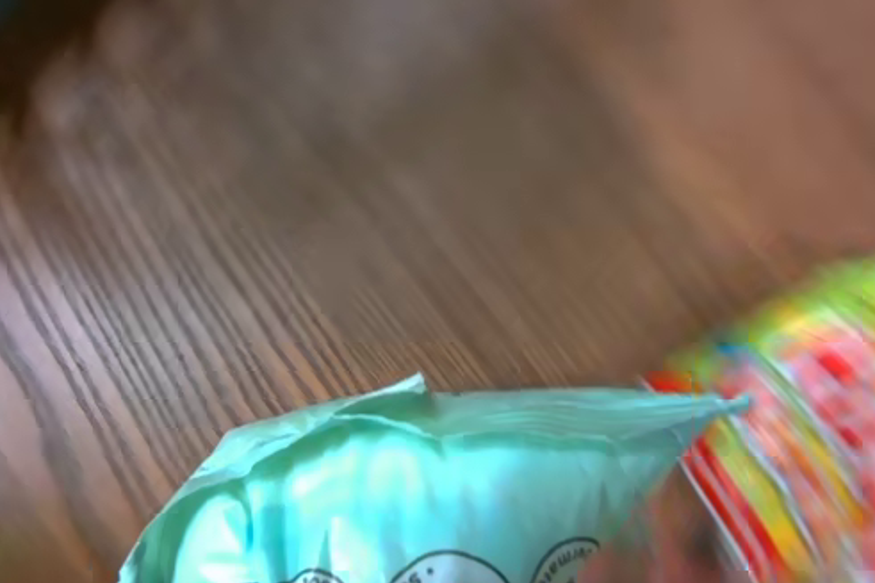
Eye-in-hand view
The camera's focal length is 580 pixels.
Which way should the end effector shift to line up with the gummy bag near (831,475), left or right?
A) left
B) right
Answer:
B
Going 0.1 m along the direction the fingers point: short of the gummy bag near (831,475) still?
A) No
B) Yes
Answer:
A
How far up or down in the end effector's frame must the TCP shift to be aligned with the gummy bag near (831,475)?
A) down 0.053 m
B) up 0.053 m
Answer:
A
